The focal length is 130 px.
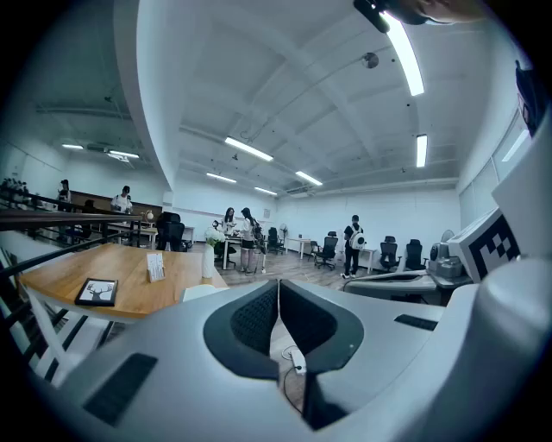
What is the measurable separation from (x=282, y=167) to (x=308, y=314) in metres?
5.071

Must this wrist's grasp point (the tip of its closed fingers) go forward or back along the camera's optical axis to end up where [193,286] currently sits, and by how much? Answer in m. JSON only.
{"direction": "forward", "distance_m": 0.438}

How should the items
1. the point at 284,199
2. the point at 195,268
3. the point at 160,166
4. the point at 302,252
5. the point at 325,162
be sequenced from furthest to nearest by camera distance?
the point at 284,199 → the point at 302,252 → the point at 325,162 → the point at 160,166 → the point at 195,268

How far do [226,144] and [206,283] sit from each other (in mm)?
4132

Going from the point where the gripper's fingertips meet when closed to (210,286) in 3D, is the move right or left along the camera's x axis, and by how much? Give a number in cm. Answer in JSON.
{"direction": "left", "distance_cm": 34.3}

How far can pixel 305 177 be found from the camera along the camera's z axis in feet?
13.275

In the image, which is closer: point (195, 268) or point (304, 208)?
point (195, 268)

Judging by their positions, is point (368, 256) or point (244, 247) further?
point (368, 256)

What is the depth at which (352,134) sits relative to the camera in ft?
9.668

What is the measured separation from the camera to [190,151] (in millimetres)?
3925

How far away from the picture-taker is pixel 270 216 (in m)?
6.984

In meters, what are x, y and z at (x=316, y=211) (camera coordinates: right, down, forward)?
(1.771, -0.262, 5.664)

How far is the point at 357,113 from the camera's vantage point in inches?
88.92

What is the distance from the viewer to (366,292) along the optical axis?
113mm

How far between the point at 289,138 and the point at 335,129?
133.5 cm

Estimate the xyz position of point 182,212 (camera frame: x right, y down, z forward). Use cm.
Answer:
(-414.8, -21.9, 502.2)

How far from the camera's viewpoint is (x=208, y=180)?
18.250 feet

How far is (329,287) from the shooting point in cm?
245.8

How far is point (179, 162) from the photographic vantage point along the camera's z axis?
4.317 metres

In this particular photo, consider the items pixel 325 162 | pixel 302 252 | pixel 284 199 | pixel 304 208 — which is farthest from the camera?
pixel 284 199

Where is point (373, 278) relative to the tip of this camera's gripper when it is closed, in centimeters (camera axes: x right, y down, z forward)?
(12.7, 3.0, 3.6)

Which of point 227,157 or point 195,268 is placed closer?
point 195,268

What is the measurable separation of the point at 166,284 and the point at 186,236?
579.3 centimetres

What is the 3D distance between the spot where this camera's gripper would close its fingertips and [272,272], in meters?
3.352

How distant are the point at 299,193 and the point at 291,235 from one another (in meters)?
2.072

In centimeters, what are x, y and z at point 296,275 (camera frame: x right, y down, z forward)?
(49.4, 145.0, 306.6)

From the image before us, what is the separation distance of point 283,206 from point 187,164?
495.7 centimetres
